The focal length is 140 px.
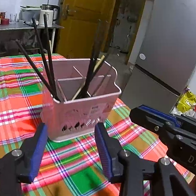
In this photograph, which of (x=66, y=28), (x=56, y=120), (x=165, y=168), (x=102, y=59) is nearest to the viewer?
(x=165, y=168)

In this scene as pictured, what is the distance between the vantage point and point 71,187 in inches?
7.95

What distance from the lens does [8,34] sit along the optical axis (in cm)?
118.8

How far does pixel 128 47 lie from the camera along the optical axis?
3787 mm

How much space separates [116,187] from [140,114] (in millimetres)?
159

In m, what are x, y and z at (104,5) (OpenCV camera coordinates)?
(0.153, -1.294, 1.634)

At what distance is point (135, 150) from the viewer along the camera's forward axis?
304 millimetres

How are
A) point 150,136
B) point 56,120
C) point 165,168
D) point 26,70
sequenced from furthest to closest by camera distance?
point 26,70 → point 150,136 → point 56,120 → point 165,168

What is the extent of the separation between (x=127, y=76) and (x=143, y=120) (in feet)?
8.135

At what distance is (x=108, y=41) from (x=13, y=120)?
3.450 meters

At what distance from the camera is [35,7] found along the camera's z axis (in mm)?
1157

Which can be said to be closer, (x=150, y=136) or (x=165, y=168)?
(x=165, y=168)

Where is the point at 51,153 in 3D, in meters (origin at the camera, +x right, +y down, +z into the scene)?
(-0.086, 0.110, 0.244)

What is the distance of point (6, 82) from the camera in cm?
35.3

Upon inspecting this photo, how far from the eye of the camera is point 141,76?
1154mm

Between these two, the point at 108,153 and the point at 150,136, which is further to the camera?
the point at 150,136

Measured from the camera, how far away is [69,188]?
199 millimetres

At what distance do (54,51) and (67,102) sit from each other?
5.045ft

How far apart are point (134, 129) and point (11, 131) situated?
30.7 cm

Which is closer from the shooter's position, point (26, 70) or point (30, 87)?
point (30, 87)

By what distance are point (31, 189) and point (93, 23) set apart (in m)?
1.930

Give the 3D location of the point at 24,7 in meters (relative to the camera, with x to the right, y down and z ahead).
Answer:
(-0.733, -0.977, 1.083)

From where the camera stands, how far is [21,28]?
992 millimetres
